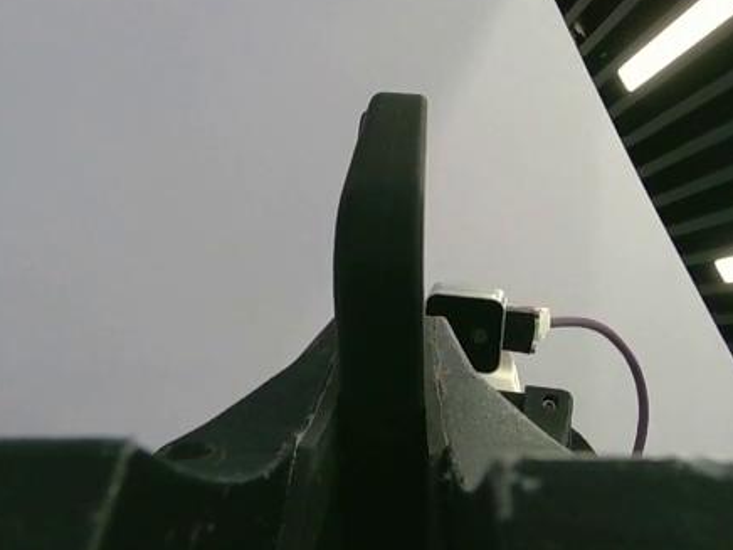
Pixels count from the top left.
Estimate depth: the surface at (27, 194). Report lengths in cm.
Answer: Somewhere near 79.6 centimetres.
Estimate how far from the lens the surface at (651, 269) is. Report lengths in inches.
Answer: I'd estimate 36.0 inches.
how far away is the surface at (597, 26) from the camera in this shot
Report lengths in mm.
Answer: Estimated at 2692 millimetres.
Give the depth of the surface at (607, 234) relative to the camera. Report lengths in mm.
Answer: It's about 909 millimetres away.
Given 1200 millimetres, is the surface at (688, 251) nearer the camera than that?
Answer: No
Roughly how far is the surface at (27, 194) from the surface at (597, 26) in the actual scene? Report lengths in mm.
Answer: Roughly 2531 millimetres.
